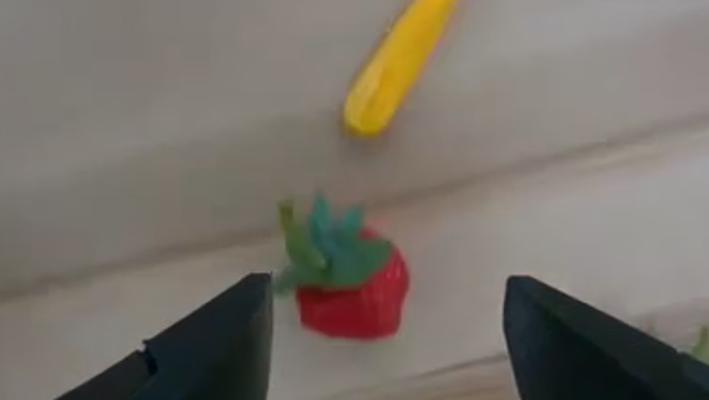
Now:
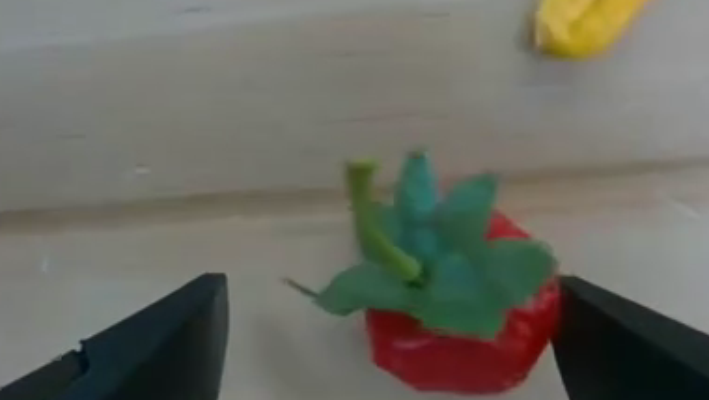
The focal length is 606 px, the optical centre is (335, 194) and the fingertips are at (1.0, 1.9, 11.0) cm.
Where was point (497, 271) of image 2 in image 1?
[368, 258]
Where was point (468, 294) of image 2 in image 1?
[353, 273]
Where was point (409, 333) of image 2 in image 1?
[322, 303]
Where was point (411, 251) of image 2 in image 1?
[320, 253]
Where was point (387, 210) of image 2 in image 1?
[304, 231]
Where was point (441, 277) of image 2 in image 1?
[337, 266]
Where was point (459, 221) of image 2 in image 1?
[345, 233]
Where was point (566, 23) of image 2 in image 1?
[357, 118]
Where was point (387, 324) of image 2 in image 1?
[308, 299]
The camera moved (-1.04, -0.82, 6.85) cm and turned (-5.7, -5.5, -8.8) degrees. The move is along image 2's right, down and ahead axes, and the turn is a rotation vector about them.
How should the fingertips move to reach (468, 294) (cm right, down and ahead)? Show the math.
Same point in image 1: (353, 273)
Lens distortion: small
With the camera's turn undone = (353, 273) rotated by (5.7, 5.5, 8.8) degrees = (403, 219)
Parallax in y = 219 - 294 = -75 px
Pixels from centre = 219 - 194 = 25 px
Depth = (focal length * move down - pixels from centre * move ahead) / parallax = (606 * (-0.82) - 25 * 6.85) / (-75) = (-496.92 - 171.25) / (-75) = -668.17 / (-75) = 8.9 cm
Right of the camera = (x - centre x) * depth / focal length = (468 - 335) * 8.9 / 606 = 2.0 cm
Down from the camera = (y - centre y) * depth / focal length = (294 - 194) * 8.9 / 606 = 1.5 cm
From the fingertips = (right, down, depth) - fingertips = (2.0, 1.5, 8.9) - (1.0, 1.9, 11.0) = (1.0, -0.4, -2.1) cm
Is that point where the fingertips would close? maybe
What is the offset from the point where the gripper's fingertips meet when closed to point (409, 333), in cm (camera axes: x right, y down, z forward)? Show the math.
Same point in image 1: (322, 303)
Lens distortion: small
With the camera's turn undone = (322, 303) rotated by (5.7, 5.5, 8.8) degrees = (368, 243)
Parallax in y = 243 - 333 = -90 px
Pixels from centre = 243 - 194 = 49 px
Depth = (focal length * move down - pixels from centre * move ahead) / parallax = (606 * (-0.82) - 49 * 6.85) / (-90) = (-496.92 - 335.65) / (-90) = -832.57 / (-90) = 9.3 cm
Right of the camera = (x - centre x) * depth / focal length = (409 - 335) * 9.3 / 606 = 1.1 cm
Down from the camera = (y - centre y) * depth / focal length = (333 - 194) * 9.3 / 606 = 2.1 cm
From the fingertips = (right, down, depth) - fingertips = (1.1, 2.1, 9.3) - (1.0, 1.9, 11.0) = (0.1, 0.2, -1.7) cm
Is that point where the fingertips would close? yes
